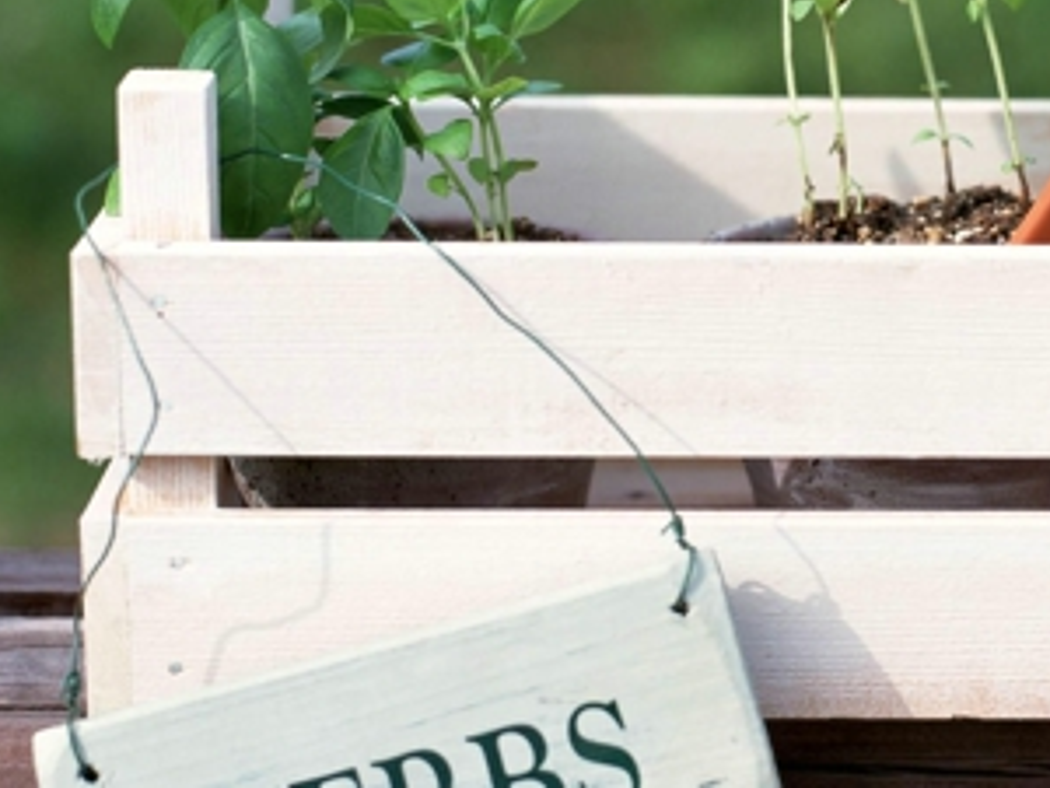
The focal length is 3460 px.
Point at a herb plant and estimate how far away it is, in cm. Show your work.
Location: (316, 78)
Edge pixels: (99, 29), (547, 85)
Size in pixels = sqrt((547 - 99)**2 + (85 - 29)**2) = 451 px
Real size ~ 10.8 cm
Distance from the camera = focal length * real size / size in pixels = 3460 * 10.8 / 451 = 82.9 cm
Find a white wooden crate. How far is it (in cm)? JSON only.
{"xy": [1013, 383], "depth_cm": 77.1}
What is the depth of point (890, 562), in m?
0.781
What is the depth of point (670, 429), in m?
0.769
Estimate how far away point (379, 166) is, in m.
0.816
